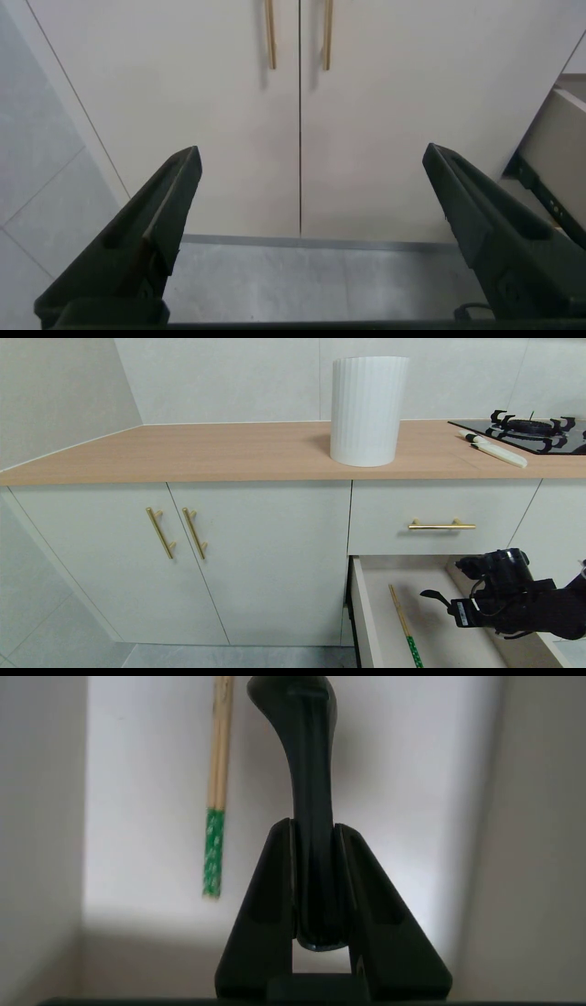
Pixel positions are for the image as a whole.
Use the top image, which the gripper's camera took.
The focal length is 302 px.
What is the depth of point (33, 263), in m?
0.52
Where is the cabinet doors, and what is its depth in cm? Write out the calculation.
Pixel: (366, 137)
Opposite edges: (301, 121), (531, 121)
Apparent size = 531 − 301 = 230 px
Real size ≈ 41.4 cm
Depth = focal length × real size / apparent size = 302 × 41.4 / 230 = 54.4 cm
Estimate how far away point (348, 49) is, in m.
0.47
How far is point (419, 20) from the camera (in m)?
0.44
